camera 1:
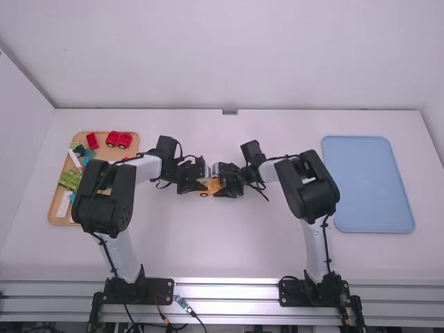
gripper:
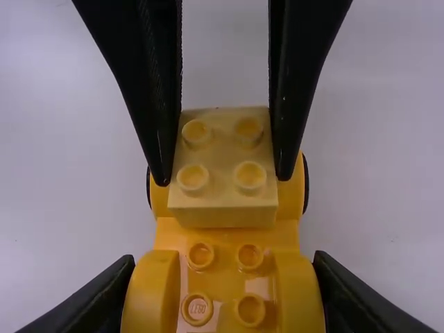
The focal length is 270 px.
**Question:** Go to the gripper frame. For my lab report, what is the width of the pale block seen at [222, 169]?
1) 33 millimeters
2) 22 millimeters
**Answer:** 1)

